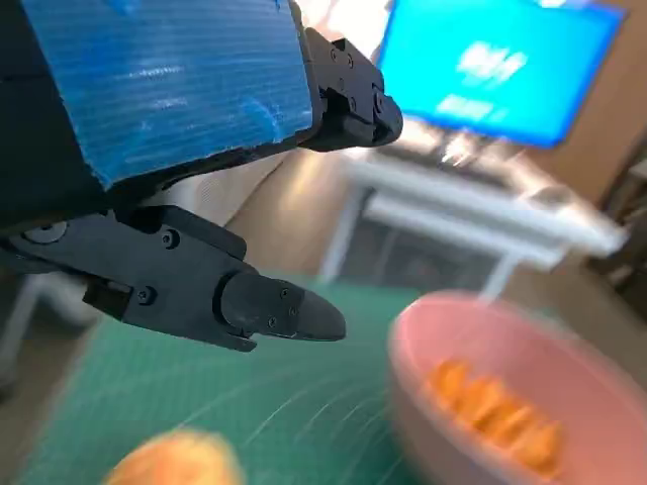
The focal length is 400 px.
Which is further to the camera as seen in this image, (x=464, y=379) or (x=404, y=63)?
(x=404, y=63)

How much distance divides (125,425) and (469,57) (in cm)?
85.6

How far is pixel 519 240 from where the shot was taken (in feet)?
3.270

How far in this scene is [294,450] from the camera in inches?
11.33

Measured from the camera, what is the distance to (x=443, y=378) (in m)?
0.304

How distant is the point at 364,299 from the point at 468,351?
0.163m

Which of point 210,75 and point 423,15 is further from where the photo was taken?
point 423,15

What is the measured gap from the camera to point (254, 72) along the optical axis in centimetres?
6.7

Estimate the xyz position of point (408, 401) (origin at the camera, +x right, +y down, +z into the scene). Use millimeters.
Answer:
(53, 96, 241)

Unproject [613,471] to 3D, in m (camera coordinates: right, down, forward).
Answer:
(0.201, 0.157, 0.272)

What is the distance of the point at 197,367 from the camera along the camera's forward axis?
12.92 inches

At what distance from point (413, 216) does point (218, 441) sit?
791 millimetres

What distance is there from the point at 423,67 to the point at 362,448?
0.749 m

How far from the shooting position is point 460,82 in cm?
82.7

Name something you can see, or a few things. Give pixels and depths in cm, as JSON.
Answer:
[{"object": "bun", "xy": [177, 464], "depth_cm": 20.8}, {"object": "bowl", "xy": [475, 332], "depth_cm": 35.8}]

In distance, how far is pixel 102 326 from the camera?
33.5cm

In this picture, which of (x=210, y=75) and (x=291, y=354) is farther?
(x=291, y=354)

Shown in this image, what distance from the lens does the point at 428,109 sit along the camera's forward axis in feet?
2.798
